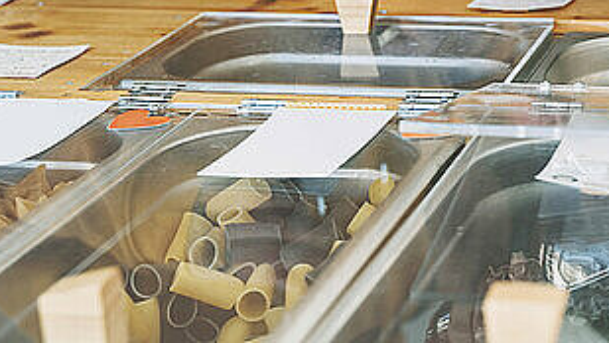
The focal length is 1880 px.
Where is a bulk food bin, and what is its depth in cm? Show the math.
Position in the image: (334, 56)
Opposite edges: (89, 87), (539, 48)
Apparent span = sqrt((539 - 89)**2 + (87 - 48)**2) = 452 px
Physical span ~ 30.6 cm
Depth = focal length * physical span / apparent span = 1880 * 30.6 / 452 = 127.3 cm
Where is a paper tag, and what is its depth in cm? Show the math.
Position in the image: (300, 144)
Opposite edges: (200, 172), (391, 119)
Apparent span = sqrt((391 - 200)**2 + (172 - 119)**2) = 198 px
Physical span ~ 11.3 cm
Depth = focal length * physical span / apparent span = 1880 * 11.3 / 198 = 107.3 cm
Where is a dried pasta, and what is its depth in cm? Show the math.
Position in the image: (205, 284)
Opposite edges: (174, 276), (239, 294)
Apparent span = sqrt((239 - 174)**2 + (294 - 276)**2) = 67 px
Physical span ~ 3.4 cm
Depth = focal length * physical span / apparent span = 1880 * 3.4 / 67 = 95.4 cm
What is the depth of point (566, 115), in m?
1.05
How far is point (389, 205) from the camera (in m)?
0.98
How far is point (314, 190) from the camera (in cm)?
101.1
